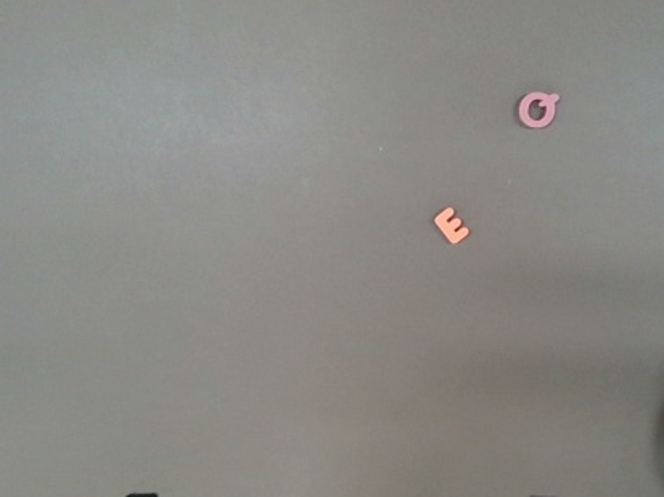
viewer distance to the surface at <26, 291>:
65.1 centimetres.
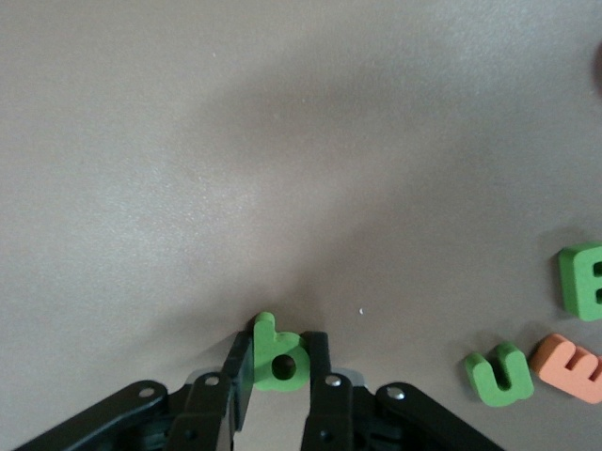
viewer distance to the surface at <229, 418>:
10.9 centimetres.
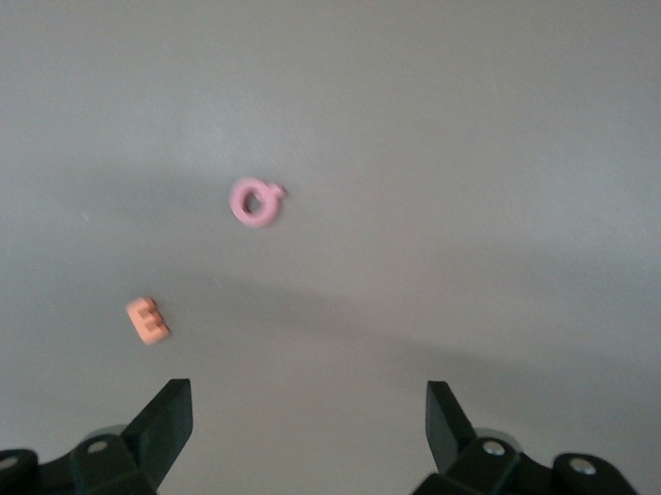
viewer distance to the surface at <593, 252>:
25.5 centimetres.
